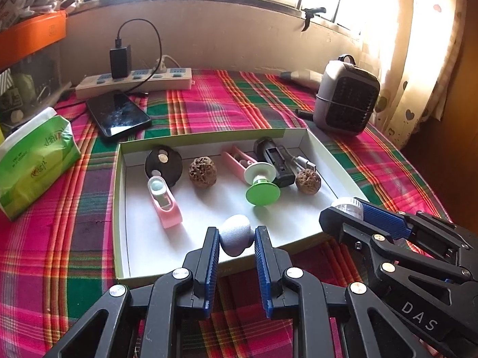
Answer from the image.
Input: If the black disc were pushed a little toward the left edge of the frame, would it get farther from the centre?
Output: yes
Input: Under the convention that brightness falls off with distance from the lens in a depth image, which object shows up more dimly, the pink clip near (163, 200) or the phone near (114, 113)?
Output: the phone
Input: Suppose a depth sensor read the pink clip as exactly as far away as the phone, and the reading for the phone was accurate. Was the reading for the pink clip too low or too high?
Output: too high
Input: Should the camera swing right or left to carry the black disc away from the centre of the view?
Output: right
Input: In OpenGL-style texture coordinates with v = 0 at the bottom of the image, which has the smaller v, the phone or the pink clip?
Output: the pink clip
